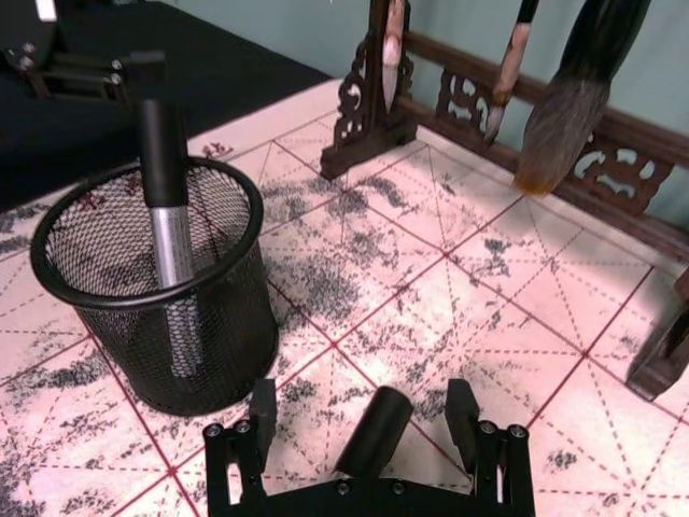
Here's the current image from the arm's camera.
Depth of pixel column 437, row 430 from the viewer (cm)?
It's 20.9 centimeters away.
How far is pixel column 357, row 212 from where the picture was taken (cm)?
Its depth is about 31.9 centimeters.
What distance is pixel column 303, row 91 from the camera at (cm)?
Estimated at 45.6 centimeters.
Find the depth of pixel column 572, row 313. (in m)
0.256 meters, roughly.
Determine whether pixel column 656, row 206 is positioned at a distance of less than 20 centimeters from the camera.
No
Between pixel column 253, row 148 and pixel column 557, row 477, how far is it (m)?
They're about 0.326 meters apart.
